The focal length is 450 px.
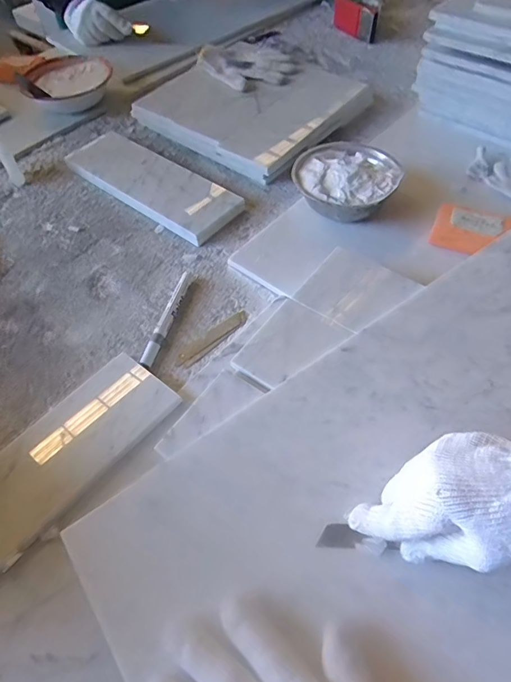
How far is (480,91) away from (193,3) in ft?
2.515

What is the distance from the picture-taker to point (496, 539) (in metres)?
0.274

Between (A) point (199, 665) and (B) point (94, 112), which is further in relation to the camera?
(B) point (94, 112)

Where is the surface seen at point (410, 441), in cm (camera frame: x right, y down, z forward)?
(13.1, 8.5, 37.9)

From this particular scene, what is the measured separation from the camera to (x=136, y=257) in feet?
2.037

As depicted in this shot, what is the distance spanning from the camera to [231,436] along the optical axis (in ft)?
1.290

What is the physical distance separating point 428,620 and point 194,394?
0.951 ft

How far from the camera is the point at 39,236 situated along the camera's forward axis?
0.647 m

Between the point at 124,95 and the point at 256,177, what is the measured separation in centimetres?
36.0

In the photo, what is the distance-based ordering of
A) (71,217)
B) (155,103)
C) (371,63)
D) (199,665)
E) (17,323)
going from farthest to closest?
1. (371,63)
2. (155,103)
3. (71,217)
4. (17,323)
5. (199,665)

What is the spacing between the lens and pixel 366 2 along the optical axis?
100.0cm

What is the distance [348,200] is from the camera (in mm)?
591

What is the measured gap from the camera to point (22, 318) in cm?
56.1

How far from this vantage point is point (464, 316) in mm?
462

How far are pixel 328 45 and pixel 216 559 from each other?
40.58 inches

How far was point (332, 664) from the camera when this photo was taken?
0.927ft

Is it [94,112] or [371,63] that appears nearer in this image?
[94,112]

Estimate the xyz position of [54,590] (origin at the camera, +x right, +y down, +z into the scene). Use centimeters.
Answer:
(-16.8, 20.9, 37.6)

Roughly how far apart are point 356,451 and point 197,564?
6.04 inches

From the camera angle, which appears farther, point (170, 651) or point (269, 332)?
point (269, 332)

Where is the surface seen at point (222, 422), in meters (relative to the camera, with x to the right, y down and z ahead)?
(-0.030, 0.073, 0.406)

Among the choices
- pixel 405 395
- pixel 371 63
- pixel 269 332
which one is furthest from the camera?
pixel 371 63

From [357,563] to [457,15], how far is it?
28.76 inches
